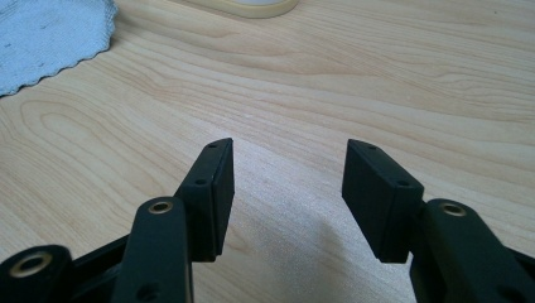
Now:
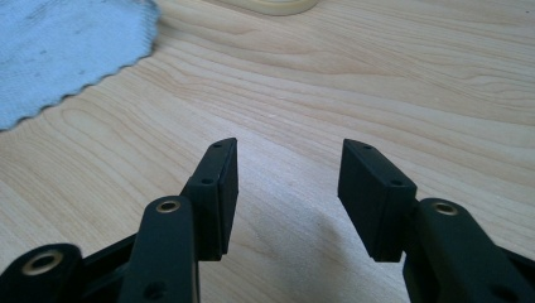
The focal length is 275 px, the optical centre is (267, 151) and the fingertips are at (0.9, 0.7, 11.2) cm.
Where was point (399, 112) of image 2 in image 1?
[371, 110]
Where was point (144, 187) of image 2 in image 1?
[122, 188]
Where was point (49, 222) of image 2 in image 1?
[27, 225]
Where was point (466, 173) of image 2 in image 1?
[433, 167]
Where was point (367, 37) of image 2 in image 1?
[344, 38]
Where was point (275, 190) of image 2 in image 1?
[250, 187]
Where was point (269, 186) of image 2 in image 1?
[244, 184]
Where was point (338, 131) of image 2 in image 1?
[313, 130]
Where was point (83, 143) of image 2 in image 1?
[62, 147]
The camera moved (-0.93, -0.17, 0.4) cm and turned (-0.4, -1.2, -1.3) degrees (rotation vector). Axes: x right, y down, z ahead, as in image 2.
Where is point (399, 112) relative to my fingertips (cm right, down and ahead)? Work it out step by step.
In image 1: (371, 110)
Lens distortion: small
Without the rotation = (371, 110) rotated by (0.4, 1.2, 1.3) degrees = (379, 110)
Parallax in x = 379 - 399 = -20 px
Pixels from centre = 379 - 267 = 112 px
Depth = (focal length × move right - pixels from centre × move ahead) / parallax = (275 × (-0.93) - 112 × 0.4) / (-20) = (-255.75 - 44.8) / (-20) = -300.55 / (-20) = 15.0 cm
Right of the camera = (x - centre x) × depth / focal length = (399 - 267) × 15.0 / 275 = 7.2 cm
Down from the camera = (y - centre y) × depth / focal length = (112 - 151) × 15.0 / 275 = -2.1 cm
From the fingertips = (right, down, depth) - fingertips = (7.2, -2.1, 15.0) - (0.9, 0.7, 11.2) = (6.3, -2.8, 3.8) cm
Between the fingers? no
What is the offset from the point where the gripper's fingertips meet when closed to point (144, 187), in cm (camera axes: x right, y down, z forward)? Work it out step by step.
In image 1: (122, 188)
Lens distortion: small
Without the rotation = (122, 188) rotated by (0.4, 1.2, 1.3) degrees = (129, 182)
Parallax in x = 129 - 144 = -15 px
Pixels from centre = 129 - 267 = -138 px
Depth = (focal length × move right - pixels from centre × move ahead) / parallax = (275 × (-0.93) - (-138) × 0.4) / (-15) = (-255.75 - (-55.2)) / (-15) = -200.55 / (-15) = 13.4 cm
Right of the camera = (x - centre x) × depth / focal length = (144 - 267) × 13.4 / 275 = -6.0 cm
Down from the camera = (y - centre y) × depth / focal length = (187 - 151) × 13.4 / 275 = 1.8 cm
From the fingertips = (right, down, depth) - fingertips = (-6.0, 1.8, 13.4) - (0.9, 0.7, 11.2) = (-6.9, 1.1, 2.2) cm
Between the fingers? no
